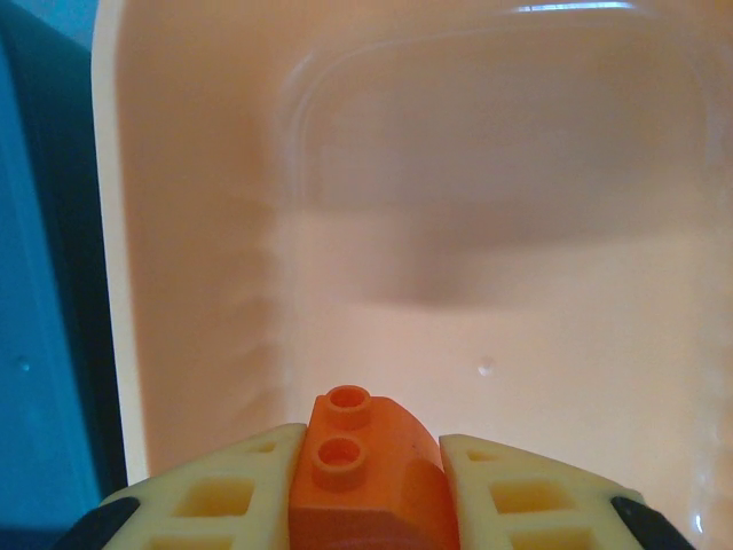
From where the camera is, is the spot at (198, 406) the more distant one compared to the spot at (464, 117)? Write 1 for yes and 0 for no.
=> 0
Camera-to-spot at (94, 364) range?
=> The camera is 101 millimetres from the spot at (94, 364).
What distance is the spot at (632, 24) from the camera at?
=> 123 millimetres from the camera.
Give the depth of the spot at (535, 319) relative to the camera.
=> About 141 millimetres from the camera.
What's the distance to the spot at (677, 403) from the camera position?
=> The camera is 137 millimetres from the spot at (677, 403).
Quick one: depth of the spot at (523, 409)?
=> 145 millimetres.
